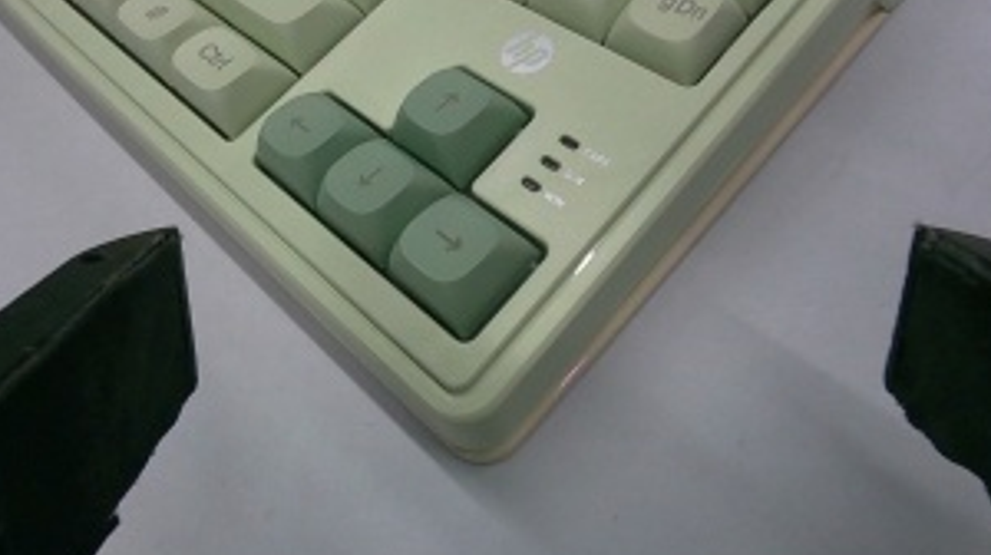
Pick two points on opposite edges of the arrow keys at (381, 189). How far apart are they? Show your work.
True size ≈ 1.6 cm
Opposite edges: (343, 232), (410, 159)
Apparent size = √((410 − 343)² + (232 − 159)²) = 99 px
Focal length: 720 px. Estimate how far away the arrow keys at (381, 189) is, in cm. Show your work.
Distance from the camera = focal length × true size ÷ apparent size = 720 × 1.6 ÷ 99 = 11.6 cm
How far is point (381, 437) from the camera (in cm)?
12.4
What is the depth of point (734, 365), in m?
0.119
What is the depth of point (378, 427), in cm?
12.5
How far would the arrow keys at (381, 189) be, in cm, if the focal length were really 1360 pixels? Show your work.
Distance from the camera = focal length × true size ÷ apparent size = 1360 × 1.6 ÷ 99 = 22.0 cm
